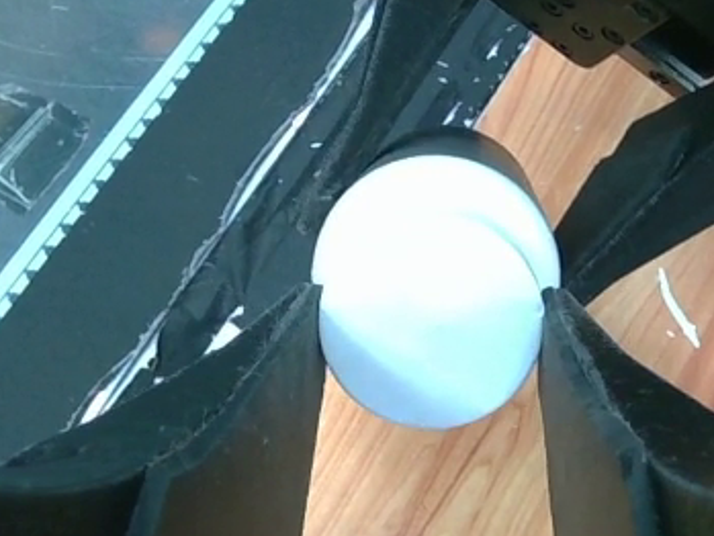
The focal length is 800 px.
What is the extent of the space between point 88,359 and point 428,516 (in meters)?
0.144

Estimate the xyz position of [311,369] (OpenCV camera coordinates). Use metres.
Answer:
(-0.007, 0.017, 0.137)

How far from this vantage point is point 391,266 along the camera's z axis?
0.135m

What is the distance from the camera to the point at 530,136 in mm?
329

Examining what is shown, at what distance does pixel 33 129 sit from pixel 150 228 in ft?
0.225

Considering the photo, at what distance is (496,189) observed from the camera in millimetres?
145

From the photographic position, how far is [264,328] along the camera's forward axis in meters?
0.126

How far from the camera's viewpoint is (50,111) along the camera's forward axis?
0.353 m

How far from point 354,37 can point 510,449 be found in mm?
184

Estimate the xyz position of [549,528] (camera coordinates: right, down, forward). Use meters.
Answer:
(0.072, 0.097, 0.296)

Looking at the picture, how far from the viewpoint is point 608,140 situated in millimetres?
325

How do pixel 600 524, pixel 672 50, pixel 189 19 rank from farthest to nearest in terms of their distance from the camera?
pixel 189 19 → pixel 672 50 → pixel 600 524

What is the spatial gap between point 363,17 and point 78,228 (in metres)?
0.148

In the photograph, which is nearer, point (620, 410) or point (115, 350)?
point (620, 410)

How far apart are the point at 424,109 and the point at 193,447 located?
0.272 meters

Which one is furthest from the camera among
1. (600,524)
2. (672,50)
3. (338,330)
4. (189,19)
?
(189,19)

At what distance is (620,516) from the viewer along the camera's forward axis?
0.229 feet

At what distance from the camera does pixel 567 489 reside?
10.5 cm

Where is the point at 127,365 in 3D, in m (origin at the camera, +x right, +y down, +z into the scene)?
(-0.087, 0.037, 0.326)

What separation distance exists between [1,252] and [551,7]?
9.90 inches

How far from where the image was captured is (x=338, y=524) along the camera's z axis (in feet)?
1.003

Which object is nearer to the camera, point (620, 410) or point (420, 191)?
point (620, 410)

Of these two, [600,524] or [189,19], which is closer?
[600,524]
